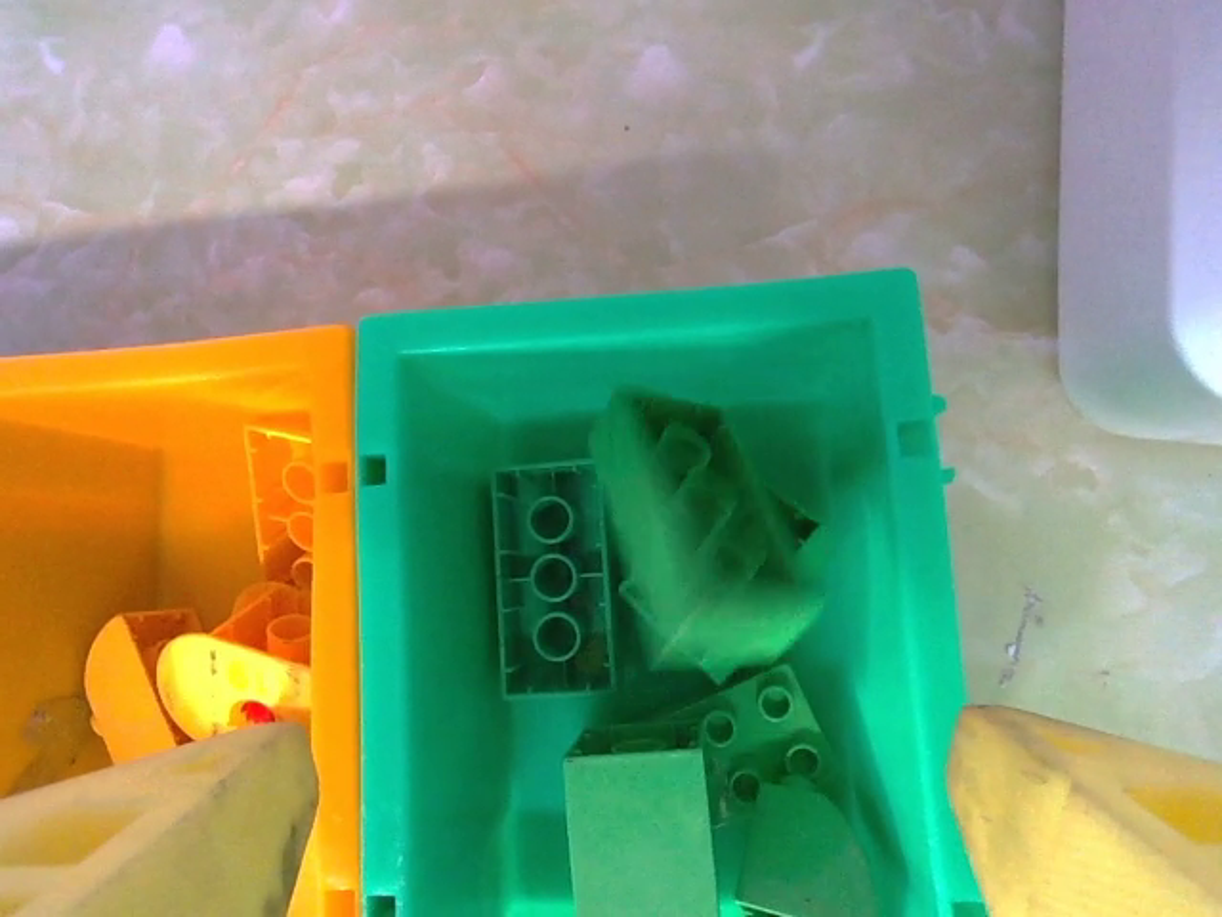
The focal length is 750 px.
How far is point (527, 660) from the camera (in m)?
0.21
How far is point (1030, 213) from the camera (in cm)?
22.3
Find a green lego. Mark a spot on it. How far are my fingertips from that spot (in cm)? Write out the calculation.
Where the fingertips would meet: at (630, 751), depth ≈ 9.3 cm
Green lego: at (548, 530), depth ≈ 20.9 cm
Ahead = object depth − fingertip depth = 20.9 − 9.3 = 11.6 cm
Right of the fingertips ≈ -2.1 cm
Down from the fingertips ≈ -1.7 cm
Distance = √(ahead² + right² + down²) = √(11.6² + (-2.1)² + (-1.7)²) = 11.9 cm
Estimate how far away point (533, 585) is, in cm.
20.2
